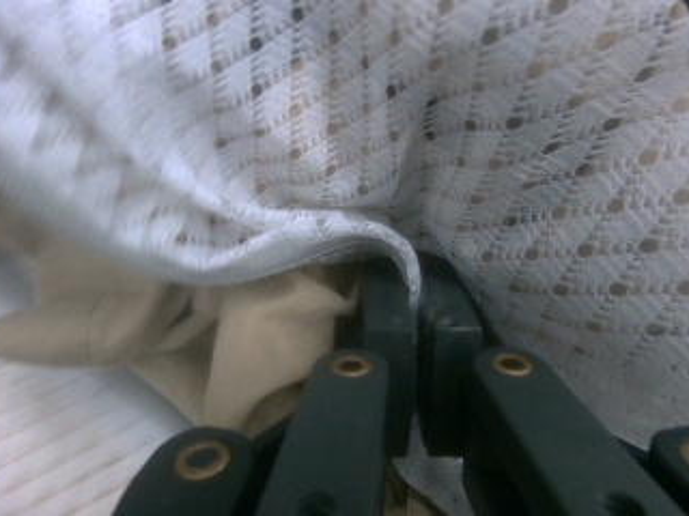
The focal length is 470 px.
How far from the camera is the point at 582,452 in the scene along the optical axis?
2.04 inches

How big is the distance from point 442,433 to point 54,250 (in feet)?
0.312

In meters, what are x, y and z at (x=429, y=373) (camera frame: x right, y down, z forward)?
(0.014, 0.020, 0.079)

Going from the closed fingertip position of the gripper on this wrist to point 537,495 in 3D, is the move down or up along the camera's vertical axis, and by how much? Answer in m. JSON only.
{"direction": "down", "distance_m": 0.019}

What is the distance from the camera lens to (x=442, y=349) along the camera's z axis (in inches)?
3.02

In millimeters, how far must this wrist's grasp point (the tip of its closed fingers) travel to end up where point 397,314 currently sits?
31

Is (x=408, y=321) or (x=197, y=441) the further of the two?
(x=408, y=321)

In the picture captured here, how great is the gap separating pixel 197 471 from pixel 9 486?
92 millimetres

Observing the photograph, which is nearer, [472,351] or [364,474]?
[364,474]

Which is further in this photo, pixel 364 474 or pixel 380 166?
pixel 380 166

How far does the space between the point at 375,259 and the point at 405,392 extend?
0.105ft

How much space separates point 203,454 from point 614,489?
47 mm

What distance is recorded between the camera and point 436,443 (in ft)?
0.264

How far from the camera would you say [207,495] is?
5.2 centimetres

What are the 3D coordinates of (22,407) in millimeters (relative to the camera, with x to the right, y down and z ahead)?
(-84, 39, 123)

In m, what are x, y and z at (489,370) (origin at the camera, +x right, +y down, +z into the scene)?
(0.021, 0.017, 0.068)

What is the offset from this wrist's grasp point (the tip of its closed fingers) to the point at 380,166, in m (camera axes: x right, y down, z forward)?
(-0.006, -0.023, -0.026)

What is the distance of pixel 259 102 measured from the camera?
0.268ft

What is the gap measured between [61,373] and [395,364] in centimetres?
9.3

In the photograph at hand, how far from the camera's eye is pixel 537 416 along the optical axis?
0.191ft

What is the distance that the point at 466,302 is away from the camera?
84 millimetres

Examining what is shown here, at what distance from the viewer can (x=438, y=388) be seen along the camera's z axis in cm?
7.8

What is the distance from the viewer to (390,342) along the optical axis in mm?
78
